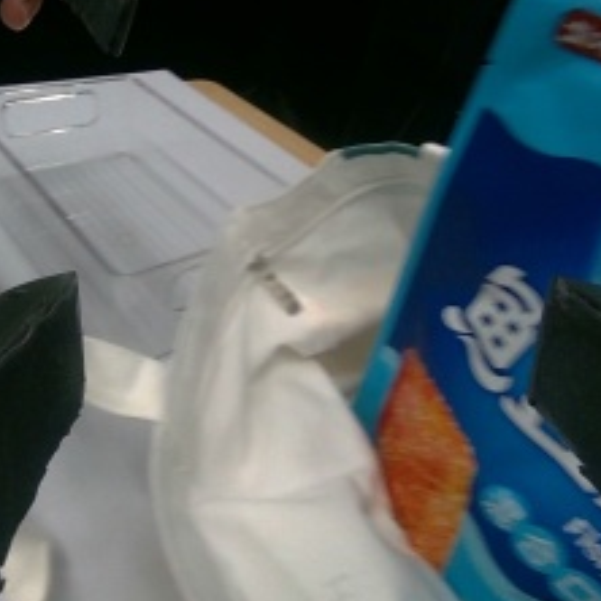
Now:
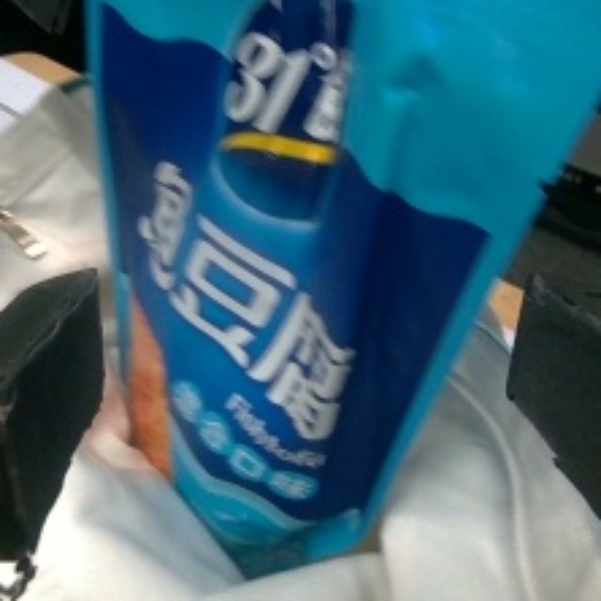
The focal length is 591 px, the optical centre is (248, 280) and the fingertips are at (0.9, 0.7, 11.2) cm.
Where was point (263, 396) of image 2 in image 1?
out of view
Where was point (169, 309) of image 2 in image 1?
[495, 413]
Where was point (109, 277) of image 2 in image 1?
[363, 347]
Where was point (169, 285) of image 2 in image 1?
[501, 389]
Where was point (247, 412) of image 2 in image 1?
[595, 542]
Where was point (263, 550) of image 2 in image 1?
out of view
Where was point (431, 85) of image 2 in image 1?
out of view
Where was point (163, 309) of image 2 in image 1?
[486, 411]
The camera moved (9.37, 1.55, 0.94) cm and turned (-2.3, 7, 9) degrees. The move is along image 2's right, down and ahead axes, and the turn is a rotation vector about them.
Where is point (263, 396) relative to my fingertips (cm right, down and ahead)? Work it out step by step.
Match in image 1: out of view, so can't triangulate
Depth by eye ≈ 17.8 cm
Right of the camera = (x - centre x) · depth / focal length = (263 - 248) · 17.8 / 591 = 0.5 cm
Down from the camera = (y - centre y) · depth / focal length = (396 - 280) · 17.8 / 591 = 3.5 cm
From the fingertips = (right, down, depth) - fingertips = (0.5, 3.5, 17.8) - (0.9, 0.7, 11.2) = (-0.4, 2.8, 6.6) cm
Would closing now pinch that exact spot? no
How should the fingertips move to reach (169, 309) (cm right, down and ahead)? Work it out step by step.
Match in image 1: (495, 413)
Lens distortion: small
With the camera's turn undone = (495, 413) rotated by (2.3, -7, -9) degrees = (428, 351)
Parallax in x = 428 - 169 = 259 px
Pixels from centre = 428 - 248 = 180 px
Depth = (focal length · move right - pixels from centre · move ahead) / parallax = (591 · 9.37 - 180 · 0.94) / 259 = (5537.67 - 169.2) / 259 = 5368.47 / 259 = 20.7 cm
Right of the camera = (x - centre x) · depth / focal length = (169 - 248) · 20.7 / 591 = -2.8 cm
Down from the camera = (y - centre y) · depth / focal length = (309 - 280) · 20.7 / 591 = 1.0 cm
From the fingertips = (right, down, depth) - fingertips = (-2.8, 1.0, 20.7) - (0.9, 0.7, 11.2) = (-3.7, 0.3, 9.5) cm
Would closing now pinch that exact spot? no
